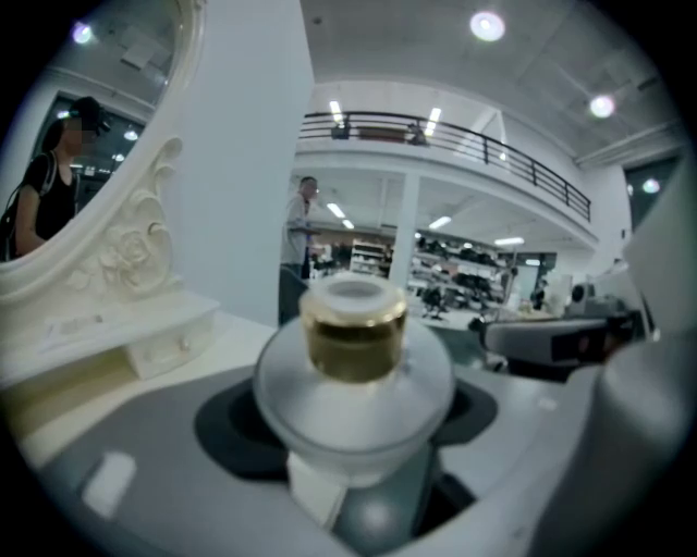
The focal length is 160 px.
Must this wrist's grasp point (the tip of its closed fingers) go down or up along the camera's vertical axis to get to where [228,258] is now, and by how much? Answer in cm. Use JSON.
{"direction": "up", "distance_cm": 11.9}

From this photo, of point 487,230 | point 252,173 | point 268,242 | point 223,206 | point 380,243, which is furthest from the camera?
point 380,243

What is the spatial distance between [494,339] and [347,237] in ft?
16.758

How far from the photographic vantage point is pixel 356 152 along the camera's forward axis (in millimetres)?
2180

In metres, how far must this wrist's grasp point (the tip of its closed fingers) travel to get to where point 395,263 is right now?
2.330

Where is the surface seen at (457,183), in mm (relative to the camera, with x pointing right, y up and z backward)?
(1625, 1434, -2003)

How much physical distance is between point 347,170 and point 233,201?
2.450 meters

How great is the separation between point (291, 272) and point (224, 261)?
0.673m

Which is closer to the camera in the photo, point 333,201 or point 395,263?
point 395,263

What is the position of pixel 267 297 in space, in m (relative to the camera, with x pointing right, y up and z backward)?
(-0.386, -0.089, -0.724)

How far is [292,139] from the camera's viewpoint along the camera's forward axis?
638mm

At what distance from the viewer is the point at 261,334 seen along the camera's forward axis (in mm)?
368

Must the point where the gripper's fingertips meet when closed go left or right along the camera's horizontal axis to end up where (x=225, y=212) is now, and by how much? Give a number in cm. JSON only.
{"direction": "left", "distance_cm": 38.4}

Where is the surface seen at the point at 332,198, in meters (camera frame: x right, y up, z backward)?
(-0.409, 1.954, -3.757)

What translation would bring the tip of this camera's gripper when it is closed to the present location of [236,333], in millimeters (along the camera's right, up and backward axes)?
(-281, -80, -233)

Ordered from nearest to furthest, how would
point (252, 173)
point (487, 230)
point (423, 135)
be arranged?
point (252, 173) → point (423, 135) → point (487, 230)

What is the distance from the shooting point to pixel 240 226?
0.487m

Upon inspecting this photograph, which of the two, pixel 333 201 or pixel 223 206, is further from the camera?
pixel 333 201

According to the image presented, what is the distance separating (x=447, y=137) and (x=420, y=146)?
554mm

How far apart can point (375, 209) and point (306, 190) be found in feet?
9.255

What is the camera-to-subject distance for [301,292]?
114.7cm

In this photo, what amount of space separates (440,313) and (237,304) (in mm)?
3472

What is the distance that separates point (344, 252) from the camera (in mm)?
5130

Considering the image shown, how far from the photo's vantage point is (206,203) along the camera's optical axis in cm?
33.6

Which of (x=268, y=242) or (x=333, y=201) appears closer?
(x=268, y=242)

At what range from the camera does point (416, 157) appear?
6.623 feet

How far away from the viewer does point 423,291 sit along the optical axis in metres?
2.563
